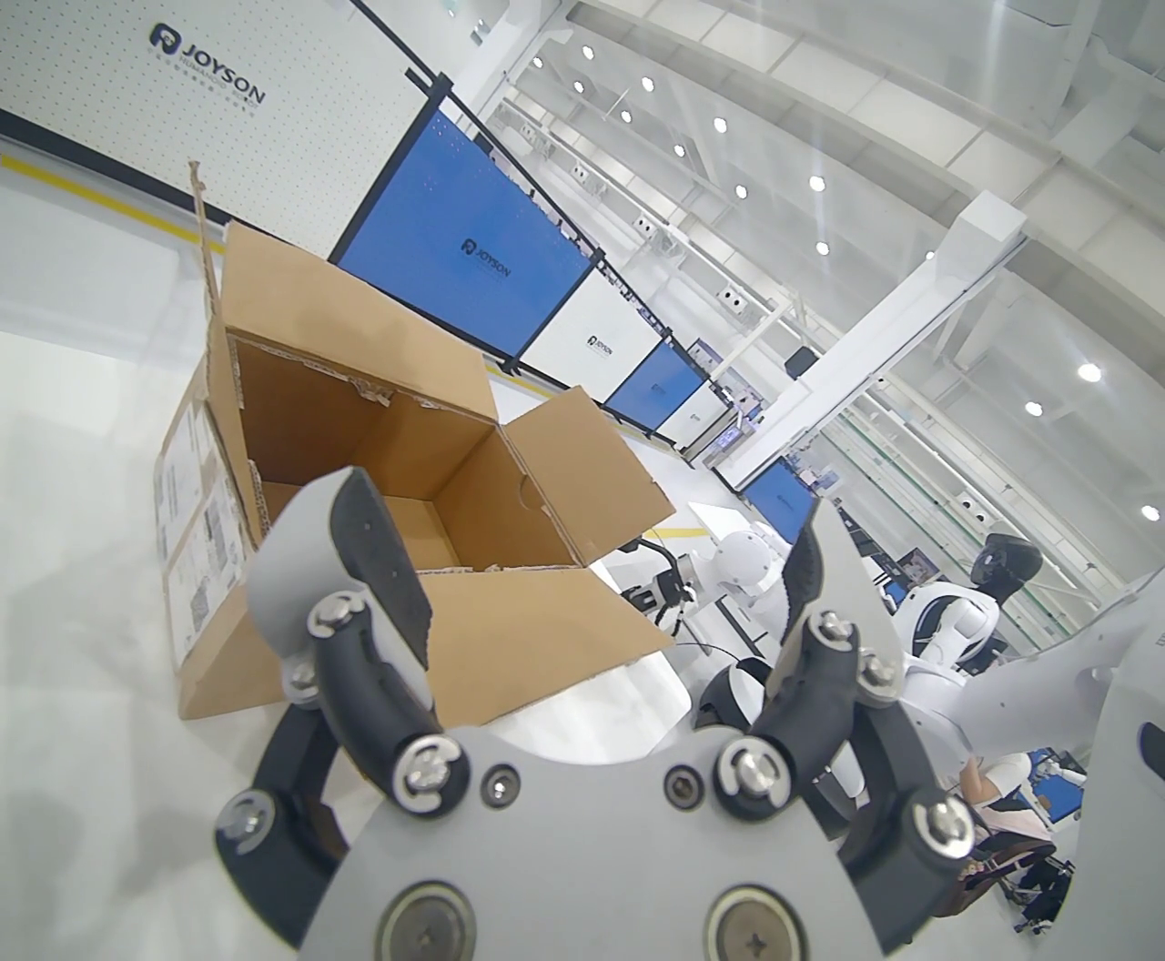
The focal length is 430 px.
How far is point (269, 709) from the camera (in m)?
0.313
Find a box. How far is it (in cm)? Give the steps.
Location: (317, 375)
Opposite edges: (157, 469), (655, 484)
Size in the image = √((655 - 157)² + (484 - 469)²) = 498 px
True size ≈ 46.9 cm
Depth = focal length × true size / size in the image = 430 × 46.9 / 498 = 40.5 cm
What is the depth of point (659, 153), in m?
6.944
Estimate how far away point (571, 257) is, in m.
3.030
